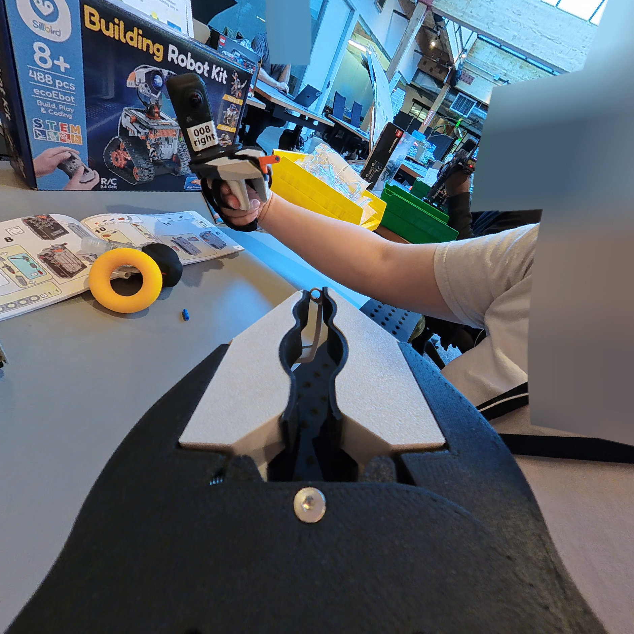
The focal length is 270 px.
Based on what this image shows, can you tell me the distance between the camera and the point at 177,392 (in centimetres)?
7.8

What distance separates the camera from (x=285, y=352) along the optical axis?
9.4 centimetres

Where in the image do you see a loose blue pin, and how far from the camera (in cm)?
[184, 314], 31.8 cm

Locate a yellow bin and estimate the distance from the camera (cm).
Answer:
(320, 196), 67.0 cm

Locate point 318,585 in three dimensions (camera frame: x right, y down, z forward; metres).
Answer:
(0.000, 0.041, 0.041)

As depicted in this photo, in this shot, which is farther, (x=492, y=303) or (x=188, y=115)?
(x=188, y=115)

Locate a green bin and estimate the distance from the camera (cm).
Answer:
(414, 217), 86.7 cm

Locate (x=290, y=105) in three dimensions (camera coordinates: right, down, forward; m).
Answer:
(-0.228, -1.872, 2.393)

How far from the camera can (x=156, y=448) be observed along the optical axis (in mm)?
64

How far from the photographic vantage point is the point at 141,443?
0.213 ft

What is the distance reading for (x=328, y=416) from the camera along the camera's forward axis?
0.283 m

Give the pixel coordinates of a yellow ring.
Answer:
[125, 280]

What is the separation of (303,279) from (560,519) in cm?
41.9

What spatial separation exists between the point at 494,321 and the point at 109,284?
42.0 centimetres

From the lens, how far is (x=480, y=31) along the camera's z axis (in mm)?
4486

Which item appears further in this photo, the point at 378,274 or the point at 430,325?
the point at 430,325

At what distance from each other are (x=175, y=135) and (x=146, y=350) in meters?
0.383

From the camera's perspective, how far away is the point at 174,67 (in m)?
0.384

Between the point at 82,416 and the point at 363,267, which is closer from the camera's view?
the point at 82,416

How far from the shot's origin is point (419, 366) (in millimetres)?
85

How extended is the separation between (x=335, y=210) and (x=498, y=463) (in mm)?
672

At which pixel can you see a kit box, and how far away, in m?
(117, 98), 0.361 m

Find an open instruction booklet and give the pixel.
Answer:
(100, 231)
